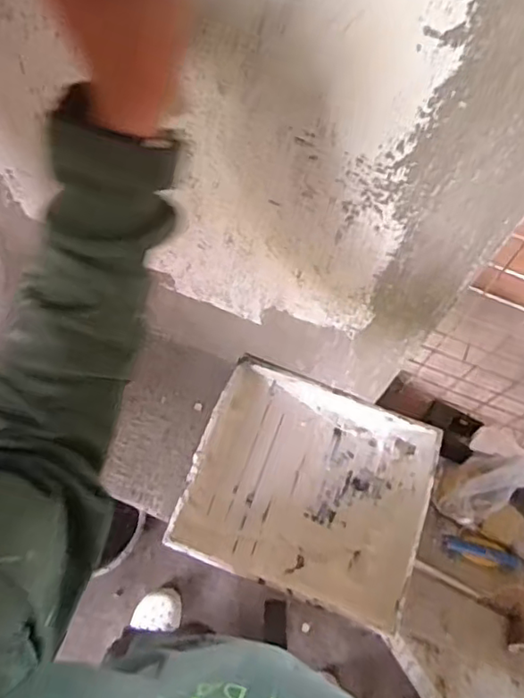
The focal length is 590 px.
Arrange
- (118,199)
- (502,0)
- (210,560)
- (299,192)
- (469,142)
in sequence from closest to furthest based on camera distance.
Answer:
1. (502,0)
2. (118,199)
3. (469,142)
4. (299,192)
5. (210,560)

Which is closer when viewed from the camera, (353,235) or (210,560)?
(353,235)

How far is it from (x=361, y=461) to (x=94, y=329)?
0.652 m

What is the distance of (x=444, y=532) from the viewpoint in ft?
2.951

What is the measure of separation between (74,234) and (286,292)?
1.229ft

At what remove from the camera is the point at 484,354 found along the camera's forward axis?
979 mm

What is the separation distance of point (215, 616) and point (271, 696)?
1.144m

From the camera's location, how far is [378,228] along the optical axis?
0.504 meters

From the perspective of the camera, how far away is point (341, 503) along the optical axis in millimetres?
912

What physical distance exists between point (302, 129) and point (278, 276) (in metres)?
0.234

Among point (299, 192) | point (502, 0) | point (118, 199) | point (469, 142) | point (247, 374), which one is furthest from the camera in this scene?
point (247, 374)

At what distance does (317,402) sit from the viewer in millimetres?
948

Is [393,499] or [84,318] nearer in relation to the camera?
[84,318]

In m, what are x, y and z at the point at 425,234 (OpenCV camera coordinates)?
(0.138, -0.097, 0.487)

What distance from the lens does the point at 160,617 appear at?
56.25 inches

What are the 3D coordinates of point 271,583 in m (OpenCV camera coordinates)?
(0.014, 0.313, 0.827)

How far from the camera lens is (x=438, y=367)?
1012 millimetres

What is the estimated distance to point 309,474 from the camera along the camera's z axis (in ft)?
3.008

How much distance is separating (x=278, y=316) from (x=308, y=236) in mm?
288

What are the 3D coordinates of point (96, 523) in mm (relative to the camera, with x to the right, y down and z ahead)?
(-110, 115, 407)

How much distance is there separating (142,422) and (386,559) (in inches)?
16.33

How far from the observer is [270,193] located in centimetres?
52.8

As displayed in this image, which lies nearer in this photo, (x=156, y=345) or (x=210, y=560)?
(x=210, y=560)
